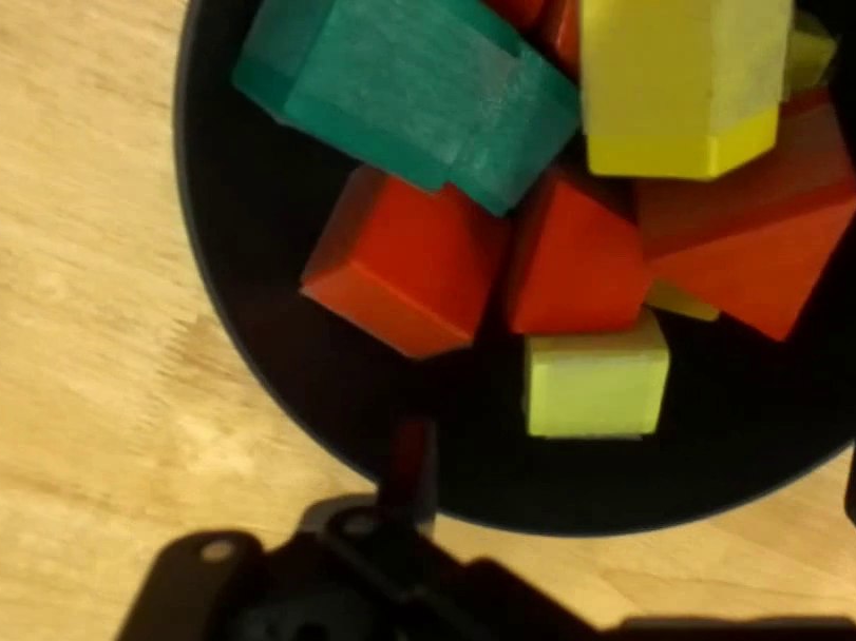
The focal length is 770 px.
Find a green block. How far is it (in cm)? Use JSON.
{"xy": [413, 89], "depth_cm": 16.0}
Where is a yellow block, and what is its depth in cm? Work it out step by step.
Location: (650, 74)
Edge pixels: (582, 90), (783, 90)
Size in the image = 783 - 582 = 201 px
True size ≈ 4.0 cm
Distance = focal length × true size / size in the image = 770 × 4.0 / 201 = 15.3 cm
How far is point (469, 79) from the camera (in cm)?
16.3
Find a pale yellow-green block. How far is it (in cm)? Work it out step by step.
Location: (597, 391)
Edge pixels: (525, 373), (667, 373)
Size in the image = 667 - 525 = 142 px
True size ≈ 3.5 cm
Distance = focal length × true size / size in the image = 770 × 3.5 / 142 = 19.0 cm
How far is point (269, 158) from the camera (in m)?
0.17
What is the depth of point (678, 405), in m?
0.22
